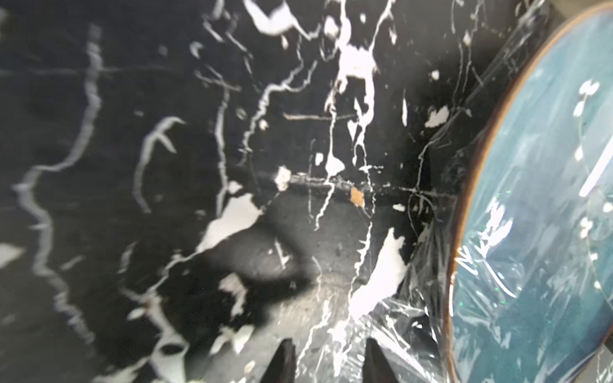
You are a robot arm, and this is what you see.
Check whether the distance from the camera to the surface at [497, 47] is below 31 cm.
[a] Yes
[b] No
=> a
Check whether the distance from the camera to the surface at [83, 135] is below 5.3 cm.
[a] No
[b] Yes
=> a
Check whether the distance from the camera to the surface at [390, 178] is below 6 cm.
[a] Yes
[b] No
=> b
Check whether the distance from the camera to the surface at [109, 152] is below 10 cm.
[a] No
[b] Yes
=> b
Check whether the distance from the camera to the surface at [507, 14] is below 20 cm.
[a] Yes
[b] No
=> a
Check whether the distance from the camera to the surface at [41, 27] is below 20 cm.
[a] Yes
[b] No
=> a
